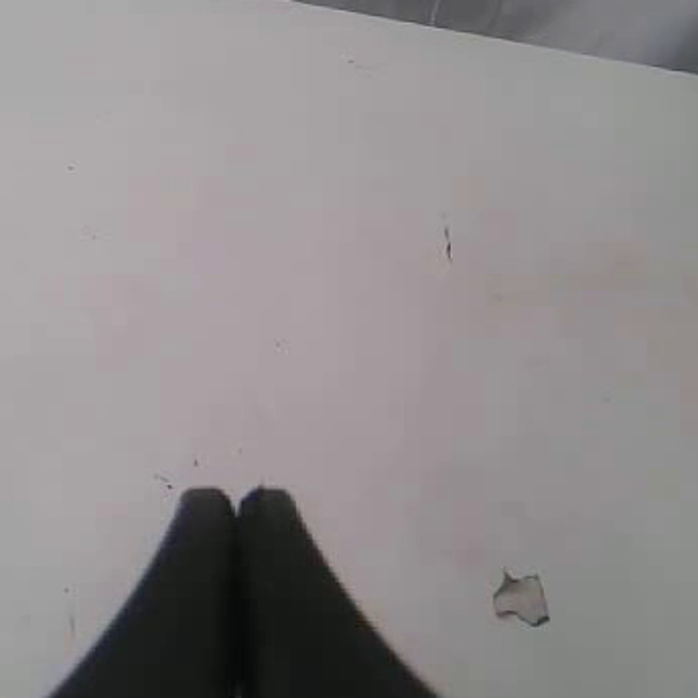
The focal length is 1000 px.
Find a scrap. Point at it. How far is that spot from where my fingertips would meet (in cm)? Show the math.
Where the fingertips would meet: at (235, 559), depth ≈ 12.0 cm
Scrap: at (520, 601), depth ≈ 36.9 cm
Ahead = object depth - fingertip depth = 36.9 - 12.0 = 24.9 cm
Right of the fingertips ≈ 10.8 cm
Down from the fingertips ≈ 8.1 cm
Distance = √(ahead² + right² + down²) = √(24.9² + 10.8² + 8.1²) = 28.3 cm
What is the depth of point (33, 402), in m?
0.407
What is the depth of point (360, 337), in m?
0.466
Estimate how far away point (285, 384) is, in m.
0.436
